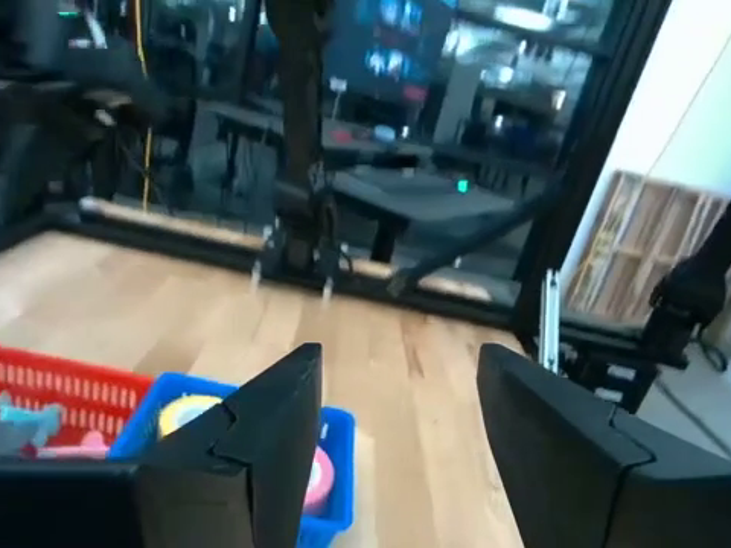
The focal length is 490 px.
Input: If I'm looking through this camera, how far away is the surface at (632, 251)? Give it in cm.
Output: Roughly 356.8 cm from the viewpoint.
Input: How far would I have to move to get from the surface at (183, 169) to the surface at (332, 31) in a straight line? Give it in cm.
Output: 291.7 cm
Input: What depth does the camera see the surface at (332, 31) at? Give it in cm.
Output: Roughly 56.4 cm from the viewpoint.
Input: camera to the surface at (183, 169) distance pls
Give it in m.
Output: 3.210 m or so.
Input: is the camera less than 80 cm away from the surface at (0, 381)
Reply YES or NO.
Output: YES
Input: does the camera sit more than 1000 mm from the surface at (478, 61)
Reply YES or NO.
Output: YES
